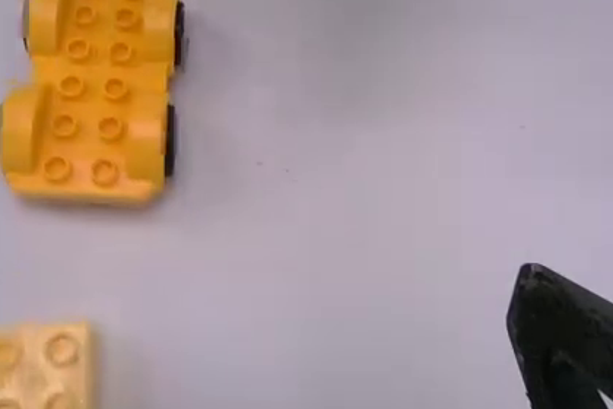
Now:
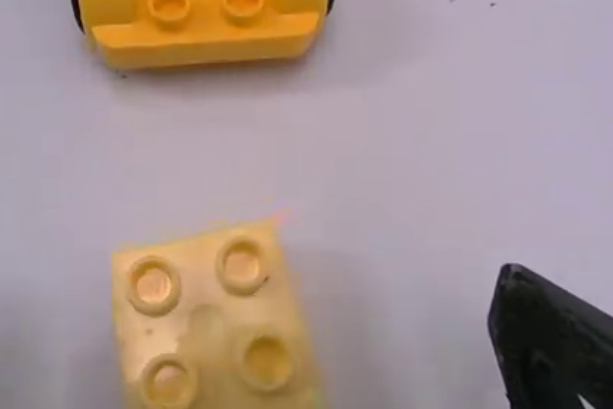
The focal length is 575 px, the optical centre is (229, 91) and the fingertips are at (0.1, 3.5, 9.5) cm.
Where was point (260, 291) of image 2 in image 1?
[69, 366]
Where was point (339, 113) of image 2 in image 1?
[169, 246]
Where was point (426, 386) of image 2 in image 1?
out of view
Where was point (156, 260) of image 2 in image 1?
[9, 339]
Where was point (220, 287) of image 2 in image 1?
[44, 360]
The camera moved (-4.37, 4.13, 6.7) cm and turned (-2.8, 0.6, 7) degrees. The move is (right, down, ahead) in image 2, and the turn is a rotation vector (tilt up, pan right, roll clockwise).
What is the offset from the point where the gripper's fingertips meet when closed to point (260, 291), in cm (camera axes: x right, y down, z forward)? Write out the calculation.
Same point in image 1: (69, 366)
Lens distortion: small
With the camera's turn undone = (69, 366) rotated by (2.8, -0.6, -7) degrees = (99, 350)
Disparity in x = 99 - 260 = -161 px
Pixels from centre = 99 - 229 = -130 px
Depth = (focal length * move right - pixels from centre * move ahead) / disparity = (575 * (-4.37) - (-130) * 6.7) / (-161) = (-2512.75 - (-871)) / (-161) = -1641.75 / (-161) = 10.2 cm
Right of the camera = (x - centre x) * depth / focal length = (260 - 229) * 10.2 / 575 = 0.5 cm
Down from the camera = (y - centre y) * depth / focal length = (291 - 91) * 10.2 / 575 = 3.5 cm
Offset = (right, down, depth) - fingertips = (0.5, 3.5, 10.2) - (0.1, 3.5, 9.5) = (0.4, 0.0, 0.7) cm
Between the fingers? maybe
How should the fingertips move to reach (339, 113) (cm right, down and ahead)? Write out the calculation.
Same point in image 1: (169, 246)
Lens distortion: small
With the camera's turn undone = (169, 246) rotated by (2.8, -0.6, -7) degrees = (181, 223)
Disparity in x = 181 - 339 = -158 px
Pixels from centre = 181 - 229 = -48 px
Depth = (focal length * move right - pixels from centre * move ahead) / disparity = (575 * (-4.37) - (-48) * 6.7) / (-158) = (-2512.75 - (-321.6)) / (-158) = -2191.15 / (-158) = 13.9 cm
Right of the camera = (x - centre x) * depth / focal length = (339 - 229) * 13.9 / 575 = 2.7 cm
Down from the camera = (y - centre y) * depth / focal length = (113 - 91) * 13.9 / 575 = 0.5 cm
Offset = (right, down, depth) - fingertips = (2.7, 0.5, 13.9) - (0.1, 3.5, 9.5) = (2.6, -3.0, 4.4) cm
Between the fingers? no
